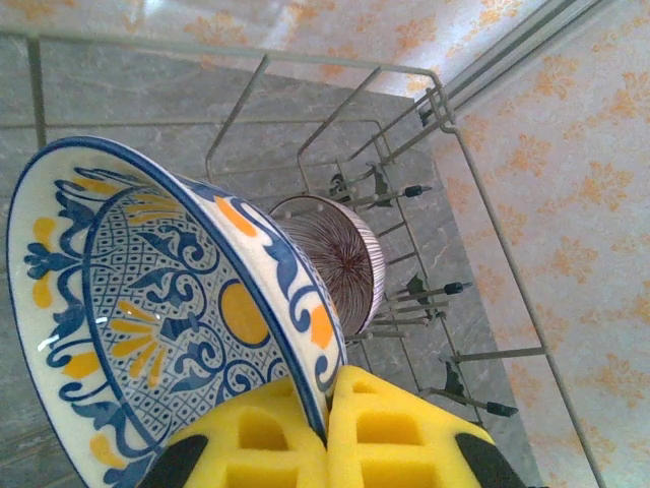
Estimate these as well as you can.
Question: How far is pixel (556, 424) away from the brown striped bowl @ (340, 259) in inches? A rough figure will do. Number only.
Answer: 16

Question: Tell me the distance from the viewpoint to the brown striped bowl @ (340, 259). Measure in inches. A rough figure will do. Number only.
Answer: 13

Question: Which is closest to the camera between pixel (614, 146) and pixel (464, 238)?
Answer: pixel (614, 146)

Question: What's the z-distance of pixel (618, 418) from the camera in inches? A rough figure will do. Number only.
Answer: 18

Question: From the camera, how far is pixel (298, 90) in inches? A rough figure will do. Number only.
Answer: 18

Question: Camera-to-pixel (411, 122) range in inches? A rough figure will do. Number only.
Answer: 22

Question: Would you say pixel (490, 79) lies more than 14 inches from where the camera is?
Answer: yes

